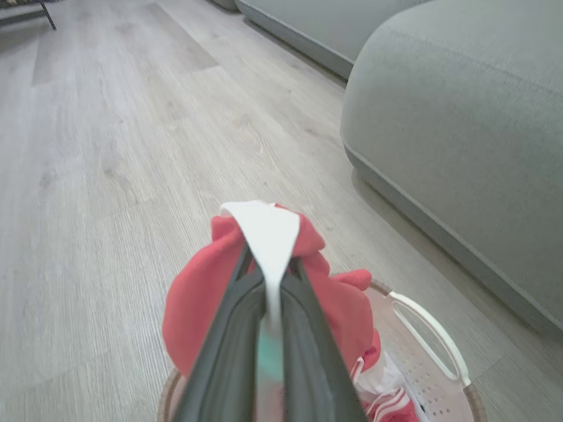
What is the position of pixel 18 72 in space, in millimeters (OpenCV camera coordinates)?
(-1228, -644, 1240)

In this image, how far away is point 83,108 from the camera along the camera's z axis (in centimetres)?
99.7

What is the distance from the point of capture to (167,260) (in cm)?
58.8

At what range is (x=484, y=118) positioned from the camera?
1.138 ft

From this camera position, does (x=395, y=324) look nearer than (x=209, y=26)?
Yes

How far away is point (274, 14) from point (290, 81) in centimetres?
35.9

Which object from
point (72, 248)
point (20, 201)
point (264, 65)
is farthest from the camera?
point (264, 65)

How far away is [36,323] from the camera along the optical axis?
1.685 feet

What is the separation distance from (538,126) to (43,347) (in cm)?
79.8

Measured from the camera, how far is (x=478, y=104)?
13.76 inches

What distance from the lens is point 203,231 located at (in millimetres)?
631

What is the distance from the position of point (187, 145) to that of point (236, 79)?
16.29 inches

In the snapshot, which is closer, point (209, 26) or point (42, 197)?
point (42, 197)

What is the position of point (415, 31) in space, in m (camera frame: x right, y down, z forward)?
(0.204, -0.274, 0.424)

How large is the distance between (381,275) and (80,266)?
0.609m

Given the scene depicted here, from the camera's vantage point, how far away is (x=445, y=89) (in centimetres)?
37.9

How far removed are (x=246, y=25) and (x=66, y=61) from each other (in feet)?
2.955

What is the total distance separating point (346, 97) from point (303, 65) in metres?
0.682

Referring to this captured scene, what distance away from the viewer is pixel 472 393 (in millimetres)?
284

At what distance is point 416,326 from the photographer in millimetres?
344

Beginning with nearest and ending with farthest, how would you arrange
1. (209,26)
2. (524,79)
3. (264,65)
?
(524,79) < (264,65) < (209,26)

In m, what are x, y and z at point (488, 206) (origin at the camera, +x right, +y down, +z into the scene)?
(0.277, -0.007, 0.382)

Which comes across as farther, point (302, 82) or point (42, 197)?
point (302, 82)
